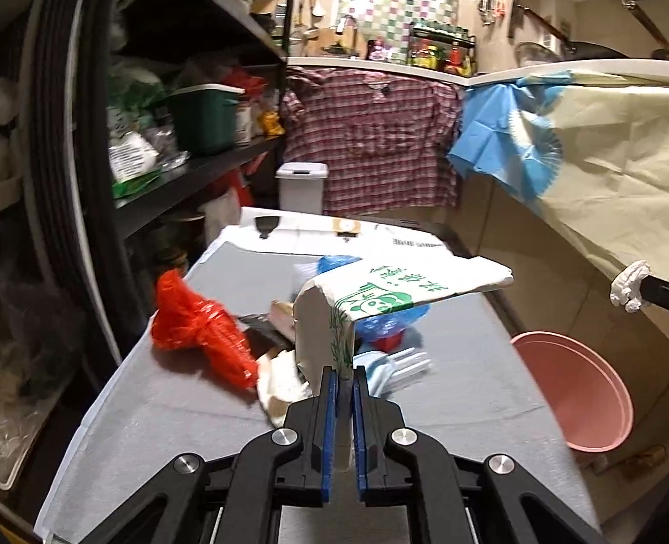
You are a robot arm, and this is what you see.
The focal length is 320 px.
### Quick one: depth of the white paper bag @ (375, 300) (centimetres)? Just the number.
11.1

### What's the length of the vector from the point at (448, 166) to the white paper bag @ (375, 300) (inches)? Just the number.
54.3

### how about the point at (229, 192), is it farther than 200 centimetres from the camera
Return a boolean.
False

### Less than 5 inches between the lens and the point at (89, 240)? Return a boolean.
False

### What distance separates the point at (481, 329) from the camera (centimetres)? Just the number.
38.1

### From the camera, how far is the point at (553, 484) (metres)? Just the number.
0.176

